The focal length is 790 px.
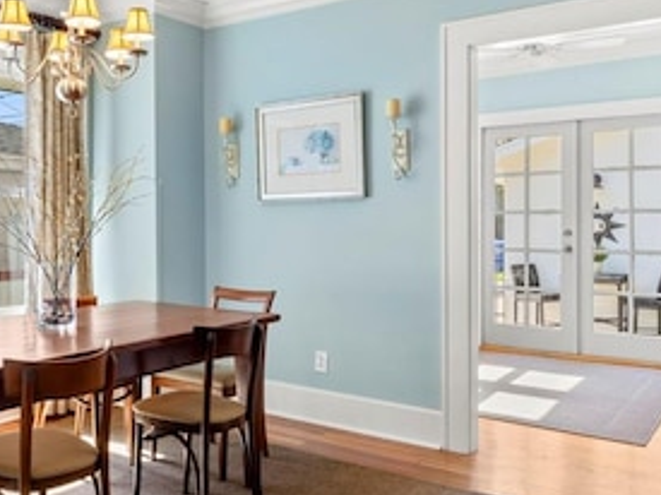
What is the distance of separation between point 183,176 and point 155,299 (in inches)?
31.2

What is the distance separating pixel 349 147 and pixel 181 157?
106 cm

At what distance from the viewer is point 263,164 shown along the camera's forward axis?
4.75m

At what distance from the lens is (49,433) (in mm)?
2596

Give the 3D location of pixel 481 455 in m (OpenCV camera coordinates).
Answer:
(0.72, 1.04, 4.20)

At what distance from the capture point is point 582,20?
3927 millimetres

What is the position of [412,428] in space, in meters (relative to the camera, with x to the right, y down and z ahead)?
(0.40, 0.96, 4.35)

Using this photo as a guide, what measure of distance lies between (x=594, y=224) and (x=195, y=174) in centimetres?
360

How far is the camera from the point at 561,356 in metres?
7.06

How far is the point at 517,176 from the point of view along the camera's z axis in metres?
7.30

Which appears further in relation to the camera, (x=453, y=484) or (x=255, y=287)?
(x=255, y=287)

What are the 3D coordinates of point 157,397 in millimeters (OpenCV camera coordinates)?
(-725, 626, 3211)

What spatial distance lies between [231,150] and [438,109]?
131cm

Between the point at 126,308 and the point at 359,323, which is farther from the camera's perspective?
the point at 359,323

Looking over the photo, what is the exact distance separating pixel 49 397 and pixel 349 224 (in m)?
2.57

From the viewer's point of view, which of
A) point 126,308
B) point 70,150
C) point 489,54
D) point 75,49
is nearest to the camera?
point 75,49

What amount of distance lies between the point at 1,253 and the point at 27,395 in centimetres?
244

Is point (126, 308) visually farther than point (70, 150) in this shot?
No

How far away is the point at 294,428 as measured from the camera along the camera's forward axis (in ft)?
14.7

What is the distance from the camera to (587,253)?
702 cm

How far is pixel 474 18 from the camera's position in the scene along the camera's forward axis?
163 inches

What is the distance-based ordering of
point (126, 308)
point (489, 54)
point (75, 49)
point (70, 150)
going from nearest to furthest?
point (75, 49) → point (126, 308) → point (70, 150) → point (489, 54)

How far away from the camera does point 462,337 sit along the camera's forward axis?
4.23 meters
